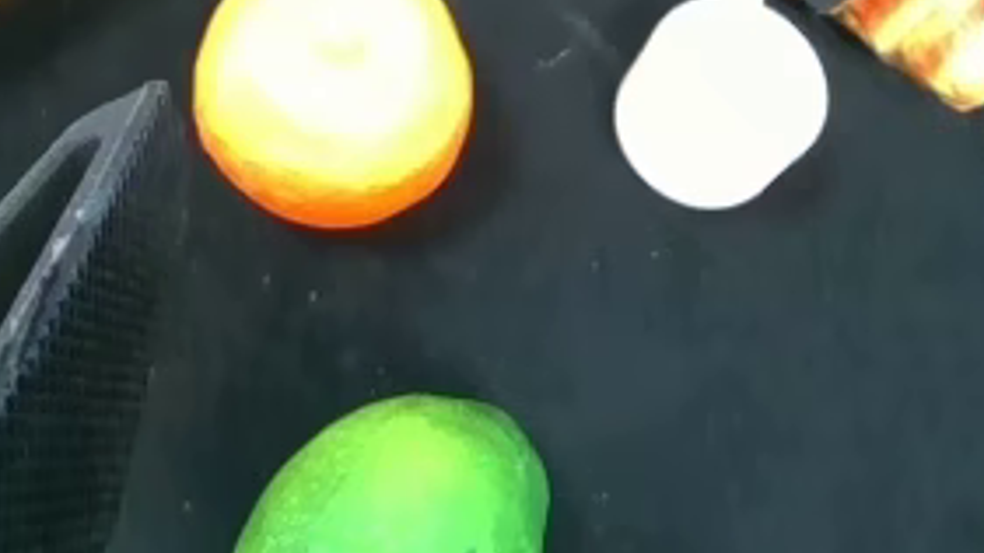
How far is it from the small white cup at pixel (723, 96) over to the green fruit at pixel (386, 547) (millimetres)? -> It comes to 156 mm.
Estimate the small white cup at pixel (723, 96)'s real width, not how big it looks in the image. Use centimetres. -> About 6.2 cm.
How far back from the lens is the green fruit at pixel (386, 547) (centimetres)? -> Around 23.2 cm.
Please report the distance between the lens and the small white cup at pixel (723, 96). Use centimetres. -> The depth is 32.0 cm.
